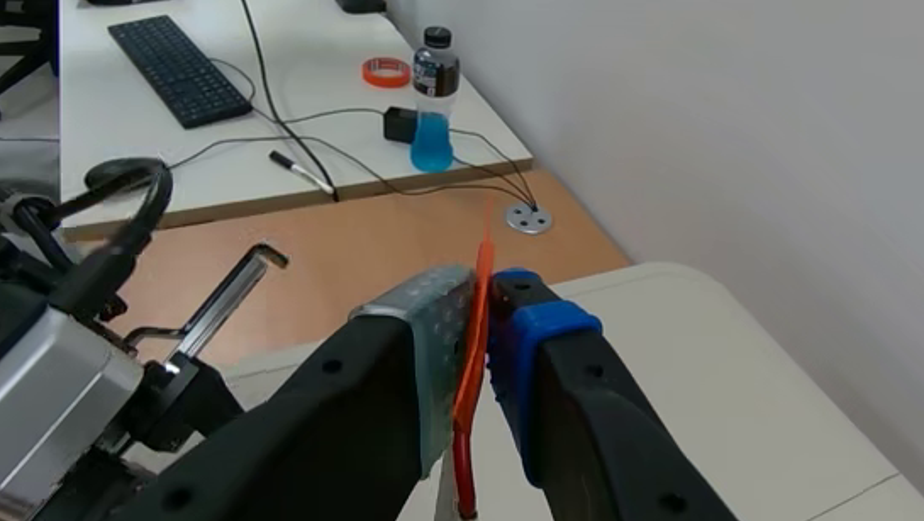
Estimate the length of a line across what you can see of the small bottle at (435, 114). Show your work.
Physical size ≈ 22.0 cm
Edges: (434, 170), (437, 28)
Apparent size = √((437 − 434)² + (170 − 28)²) = 142 px
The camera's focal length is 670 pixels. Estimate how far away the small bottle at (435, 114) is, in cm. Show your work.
Depth = focal length × physical size ÷ apparent size = 670 × 22.0 ÷ 142 = 103.8 cm
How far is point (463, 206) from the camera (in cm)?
101.5
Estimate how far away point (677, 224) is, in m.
0.88
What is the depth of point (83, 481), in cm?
20.8
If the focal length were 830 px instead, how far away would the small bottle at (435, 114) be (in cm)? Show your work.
Depth = focal length × physical size ÷ apparent size = 830 × 22.0 ÷ 142 = 128.6 cm
